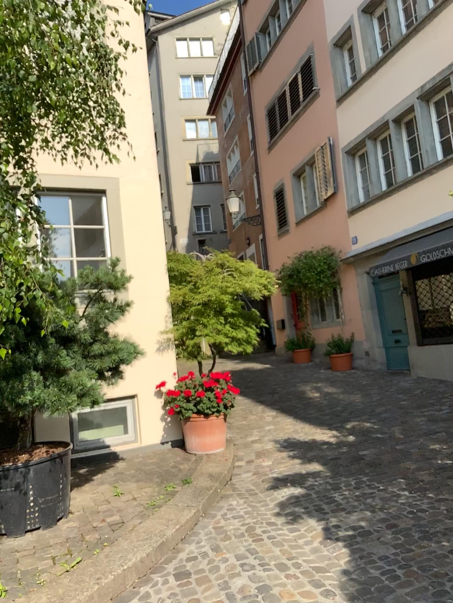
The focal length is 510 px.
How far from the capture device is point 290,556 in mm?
3053

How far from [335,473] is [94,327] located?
2.44 m

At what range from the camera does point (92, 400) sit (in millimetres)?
3760

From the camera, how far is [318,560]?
117 inches

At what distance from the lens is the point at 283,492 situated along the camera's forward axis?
4.13 m

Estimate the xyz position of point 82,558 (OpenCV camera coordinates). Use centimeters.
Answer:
(-87, 155, 303)

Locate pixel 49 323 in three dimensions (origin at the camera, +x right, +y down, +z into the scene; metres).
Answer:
(-1.23, 0.16, 3.52)

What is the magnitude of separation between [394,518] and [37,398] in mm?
2589

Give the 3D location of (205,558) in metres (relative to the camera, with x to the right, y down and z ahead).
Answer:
(-0.14, 1.60, 3.14)

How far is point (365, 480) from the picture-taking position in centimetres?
419

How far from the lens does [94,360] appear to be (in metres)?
3.71

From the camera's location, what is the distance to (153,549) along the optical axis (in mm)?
3227

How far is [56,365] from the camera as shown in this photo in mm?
3561

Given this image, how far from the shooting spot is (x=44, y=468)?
3561 millimetres
